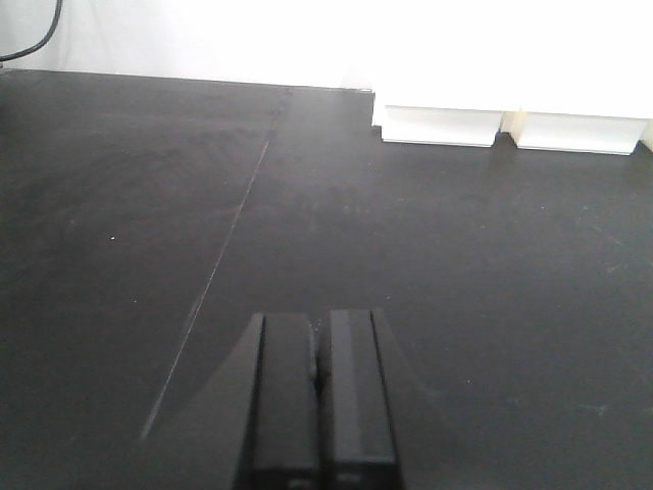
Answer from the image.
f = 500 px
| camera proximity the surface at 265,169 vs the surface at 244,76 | The surface at 265,169 |
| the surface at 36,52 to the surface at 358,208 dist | 0.62m |
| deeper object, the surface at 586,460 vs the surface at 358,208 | The surface at 358,208 |
